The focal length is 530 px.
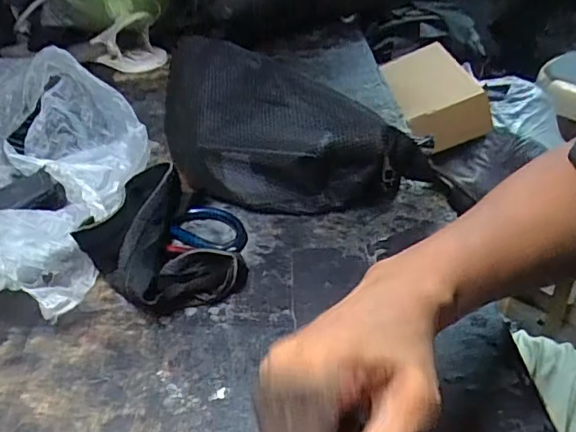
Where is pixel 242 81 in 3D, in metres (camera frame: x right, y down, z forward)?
(-0.045, -0.132, 0.517)

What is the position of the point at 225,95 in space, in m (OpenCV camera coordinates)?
(-0.062, -0.119, 0.518)

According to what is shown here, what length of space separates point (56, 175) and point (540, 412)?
0.456 m

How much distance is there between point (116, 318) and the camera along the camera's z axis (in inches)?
16.22

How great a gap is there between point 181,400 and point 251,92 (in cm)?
29.4

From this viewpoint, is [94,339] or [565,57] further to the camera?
[565,57]

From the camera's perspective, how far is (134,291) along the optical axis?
39.9 centimetres

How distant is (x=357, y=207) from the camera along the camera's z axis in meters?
0.494

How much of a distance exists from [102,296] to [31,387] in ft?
0.294

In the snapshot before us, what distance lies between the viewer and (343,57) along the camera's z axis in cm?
76.5

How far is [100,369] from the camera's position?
37.4 cm

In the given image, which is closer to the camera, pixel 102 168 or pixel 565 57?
pixel 102 168

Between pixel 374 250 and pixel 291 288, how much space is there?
0.260 ft

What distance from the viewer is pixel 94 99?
1.927 feet

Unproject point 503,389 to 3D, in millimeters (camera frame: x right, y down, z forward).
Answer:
(136, 110, 331)

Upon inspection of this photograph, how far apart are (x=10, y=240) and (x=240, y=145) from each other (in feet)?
0.697

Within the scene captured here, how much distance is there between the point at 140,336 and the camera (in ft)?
1.297

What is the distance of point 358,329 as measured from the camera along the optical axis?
0.227m

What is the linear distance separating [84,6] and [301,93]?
21.33 inches

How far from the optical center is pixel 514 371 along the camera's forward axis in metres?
0.342

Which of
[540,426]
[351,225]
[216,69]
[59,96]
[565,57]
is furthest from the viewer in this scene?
[565,57]

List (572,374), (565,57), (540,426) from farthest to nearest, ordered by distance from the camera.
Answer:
(565,57), (572,374), (540,426)

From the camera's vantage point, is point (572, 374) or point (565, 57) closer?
point (572, 374)
